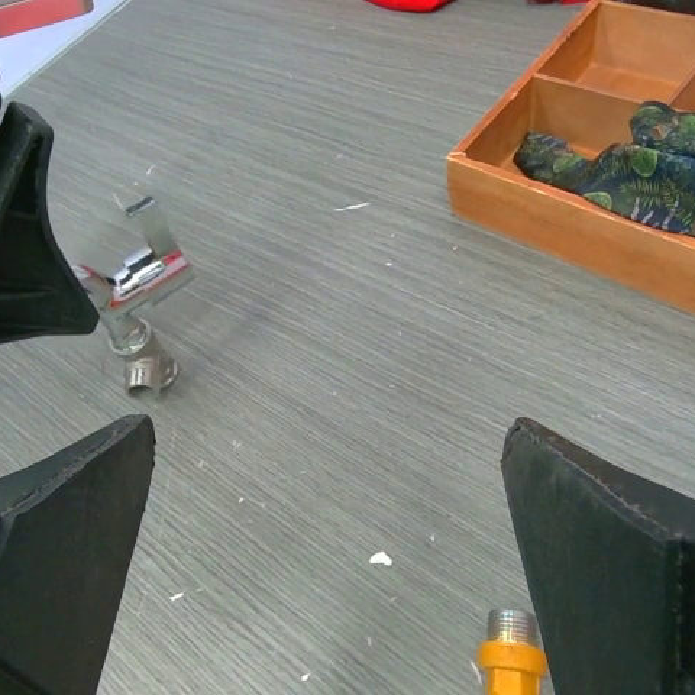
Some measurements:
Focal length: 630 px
**Question:** Compared with the orange-yellow faucet located at (511, 659), which side is the shiny silver faucet located at (157, 271) on in the image, left or right?
(A) right
(B) left
**Answer:** (B)

**Question:** Up or down in the image: which way must the shiny silver faucet located at (157, 271) move to reach the orange-yellow faucet located at (511, 659)?
(A) up
(B) down
**Answer:** (B)

**Question:** If the gripper travels 20 inches the way it's pointing, do its fingertips stop short of the point level with the shiny silver faucet located at (157, 271)?
(A) Yes
(B) No
**Answer:** (B)

